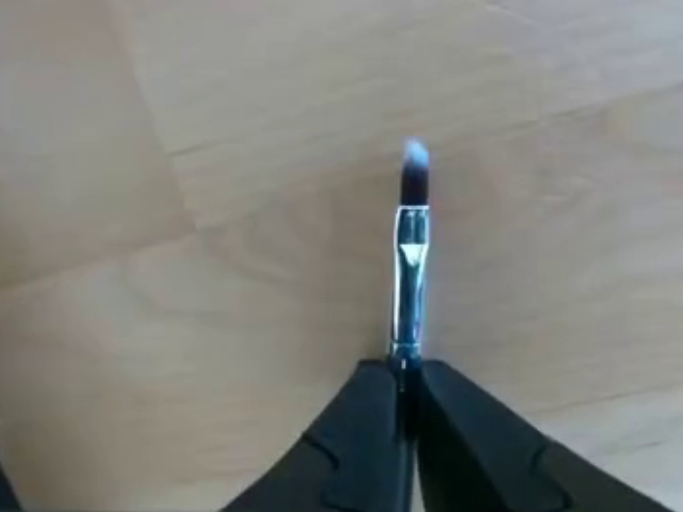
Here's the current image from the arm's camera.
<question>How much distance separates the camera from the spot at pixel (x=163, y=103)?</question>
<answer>8.6 centimetres.</answer>
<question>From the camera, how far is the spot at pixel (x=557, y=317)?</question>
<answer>8.7 centimetres.</answer>
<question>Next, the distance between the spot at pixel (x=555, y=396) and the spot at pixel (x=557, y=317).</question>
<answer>1.2 centimetres.</answer>
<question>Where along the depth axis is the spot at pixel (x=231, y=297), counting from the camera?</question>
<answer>9.0 centimetres.</answer>
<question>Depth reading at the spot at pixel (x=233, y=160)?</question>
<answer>8.5 centimetres.</answer>
